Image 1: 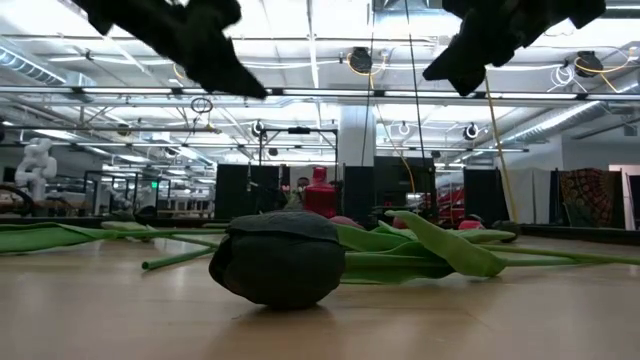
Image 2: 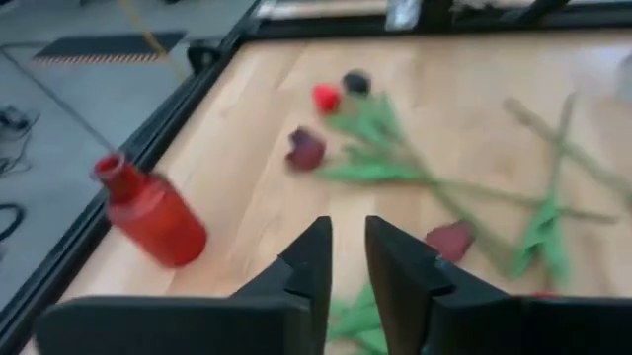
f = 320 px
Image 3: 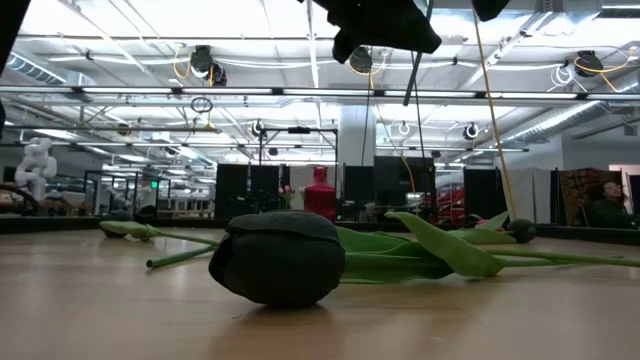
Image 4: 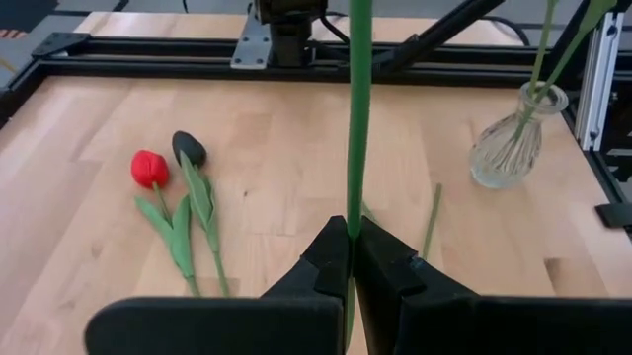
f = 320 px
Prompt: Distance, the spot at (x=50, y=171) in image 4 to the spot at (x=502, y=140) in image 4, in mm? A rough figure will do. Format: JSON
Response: {"estimate_mm": 493}

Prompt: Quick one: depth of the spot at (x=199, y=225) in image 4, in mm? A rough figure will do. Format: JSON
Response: {"estimate_mm": 323}

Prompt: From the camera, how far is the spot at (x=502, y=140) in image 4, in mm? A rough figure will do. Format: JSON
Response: {"estimate_mm": 308}

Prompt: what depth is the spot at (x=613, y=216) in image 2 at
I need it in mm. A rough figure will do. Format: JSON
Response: {"estimate_mm": 294}

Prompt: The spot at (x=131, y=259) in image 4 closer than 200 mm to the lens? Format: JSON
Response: {"estimate": false}

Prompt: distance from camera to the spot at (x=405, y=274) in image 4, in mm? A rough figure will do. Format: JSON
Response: {"estimate_mm": 66}

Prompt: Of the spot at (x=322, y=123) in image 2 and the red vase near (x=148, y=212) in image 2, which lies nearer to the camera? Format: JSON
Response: {"estimate": "red vase near (x=148, y=212) in image 2"}

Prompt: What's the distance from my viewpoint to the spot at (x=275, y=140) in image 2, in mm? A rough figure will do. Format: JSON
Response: {"estimate_mm": 433}

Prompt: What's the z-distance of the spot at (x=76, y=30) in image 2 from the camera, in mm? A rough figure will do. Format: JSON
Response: {"estimate_mm": 3335}

